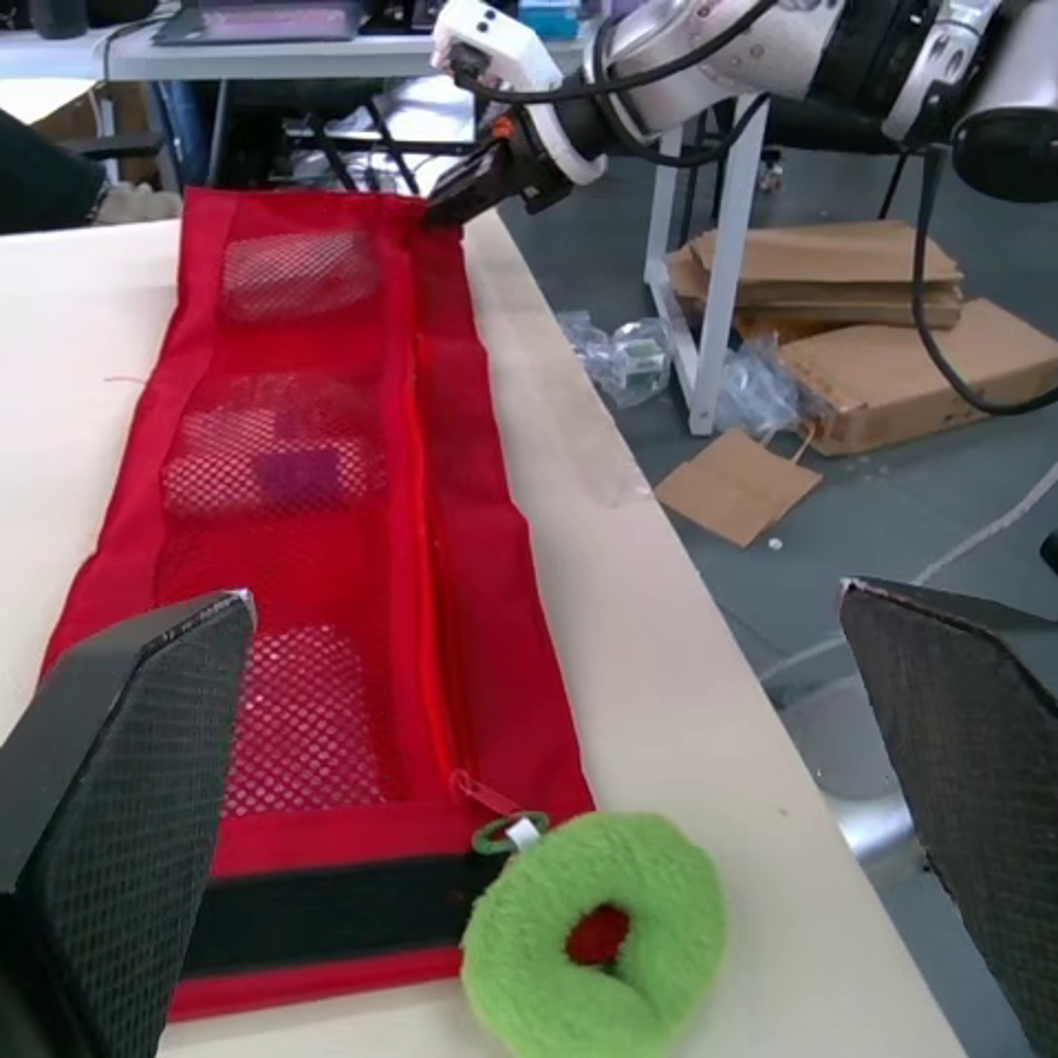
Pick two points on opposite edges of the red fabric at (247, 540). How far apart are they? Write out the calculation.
Physical span ≈ 17.2 cm
Edge pixels: (73, 582), (505, 480)
Apparent span = √((505 − 73)² + (582 − 480)²) = 444 px
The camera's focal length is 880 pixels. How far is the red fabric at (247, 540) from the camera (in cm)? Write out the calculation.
Distance = focal length × physical span / apparent span = 880 × 17.2 / 444 = 34.1 cm
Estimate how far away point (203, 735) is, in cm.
8.6
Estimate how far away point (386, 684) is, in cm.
28.9
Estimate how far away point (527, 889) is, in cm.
21.3
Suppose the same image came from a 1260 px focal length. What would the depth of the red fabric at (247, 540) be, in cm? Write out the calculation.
Distance = focal length × physical span / apparent span = 1260 × 17.2 / 444 = 48.8 cm
